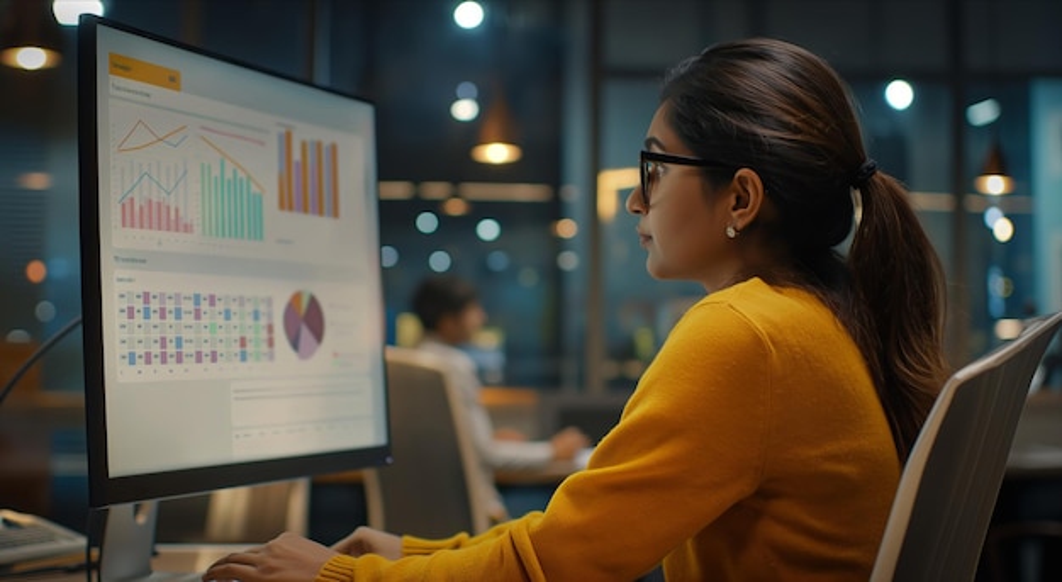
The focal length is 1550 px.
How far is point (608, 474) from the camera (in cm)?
174.6
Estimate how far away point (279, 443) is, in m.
2.112
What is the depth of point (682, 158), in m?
2.002
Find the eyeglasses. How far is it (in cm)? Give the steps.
Location: (657, 162)
Endpoints: (640, 173), (728, 167)
Size in pixels = sqrt((728 - 640)**2 + (173 - 167)**2) = 88 px
True size ~ 11.7 cm
Distance = focal length * true size / size in pixels = 1550 * 11.7 / 88 = 206.1 cm
